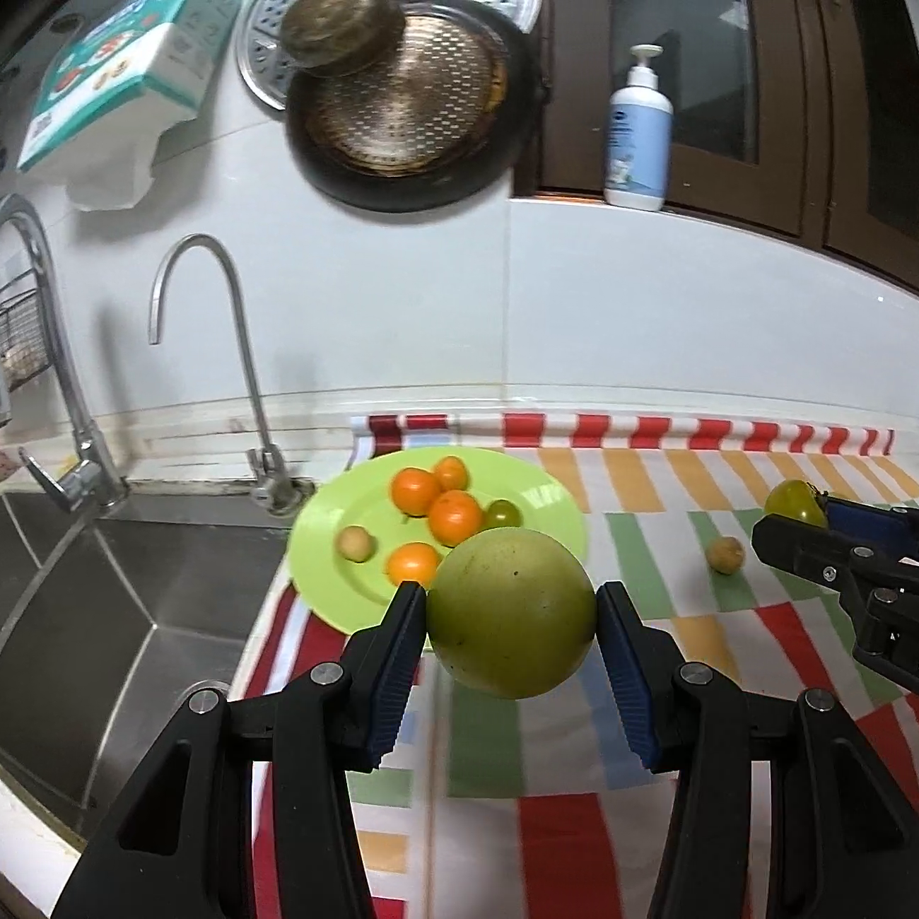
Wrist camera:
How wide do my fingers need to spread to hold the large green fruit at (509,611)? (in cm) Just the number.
4
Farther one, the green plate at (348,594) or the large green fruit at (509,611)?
green plate
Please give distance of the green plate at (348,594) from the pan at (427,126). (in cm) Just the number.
36
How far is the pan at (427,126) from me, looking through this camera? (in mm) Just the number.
253
